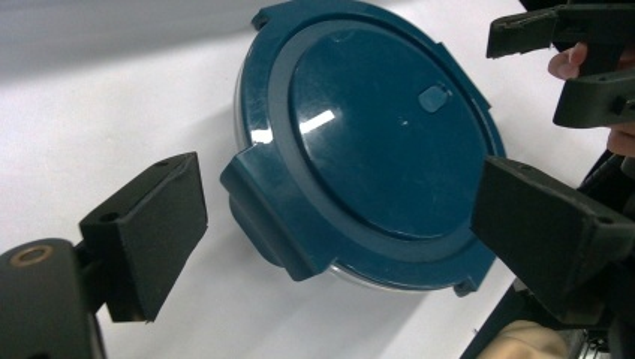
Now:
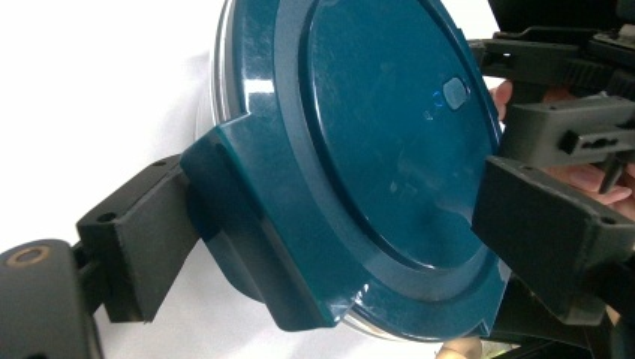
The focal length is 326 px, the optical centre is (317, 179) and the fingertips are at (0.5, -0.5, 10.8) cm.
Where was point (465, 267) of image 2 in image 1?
[449, 237]
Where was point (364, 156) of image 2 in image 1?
[344, 160]
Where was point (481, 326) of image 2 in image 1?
[468, 280]
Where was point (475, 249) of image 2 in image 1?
[459, 223]
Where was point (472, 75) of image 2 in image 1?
[456, 78]
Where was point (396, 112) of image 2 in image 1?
[373, 126]
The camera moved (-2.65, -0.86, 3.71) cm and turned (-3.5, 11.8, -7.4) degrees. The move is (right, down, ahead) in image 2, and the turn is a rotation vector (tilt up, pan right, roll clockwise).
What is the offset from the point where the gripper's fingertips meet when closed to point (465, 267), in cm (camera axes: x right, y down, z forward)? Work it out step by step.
Same point in image 1: (449, 237)
Lens distortion: small
Corrected for the turn = (449, 237) rotated by (3.5, -11.8, 7.4) degrees = (369, 225)
Disparity in x = 369 - 465 = -96 px
Pixels from centre = 369 - 317 = 52 px
Depth = (focal length * move right - pixels from centre * move ahead) / disparity = (326 * (-2.65) - 52 * 3.71) / (-96) = (-863.9 - 192.92) / (-96) = -1056.82 / (-96) = 11.0 cm
Right of the camera = (x - centre x) * depth / focal length = (465 - 317) * 11.0 / 326 = 5.0 cm
Down from the camera = (y - centre y) * depth / focal length = (267 - 179) * 11.0 / 326 = 3.0 cm
Offset = (right, down, depth) - fingertips = (5.0, 3.0, 11.0) - (0.5, -0.5, 10.8) = (4.5, 3.5, 0.2) cm
Between the fingers? no
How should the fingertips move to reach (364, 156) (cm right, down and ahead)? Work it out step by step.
Same point in image 1: (344, 160)
Lens distortion: small
Corrected for the turn = (344, 160) rotated by (3.5, -11.8, 7.4) degrees = (280, 139)
Disparity in x = 280 - 364 = -84 px
Pixels from centre = 280 - 317 = -37 px
Depth = (focal length * move right - pixels from centre * move ahead) / disparity = (326 * (-2.65) - (-37) * 3.71) / (-84) = (-863.9 - (-137.27)) / (-84) = -726.63 / (-84) = 8.7 cm
Right of the camera = (x - centre x) * depth / focal length = (364 - 317) * 8.7 / 326 = 1.3 cm
Down from the camera = (y - centre y) * depth / focal length = (156 - 179) * 8.7 / 326 = -0.6 cm
Offset = (right, down, depth) - fingertips = (1.3, -0.6, 8.7) - (0.5, -0.5, 10.8) = (0.8, -0.1, -2.1) cm
Between the fingers? yes
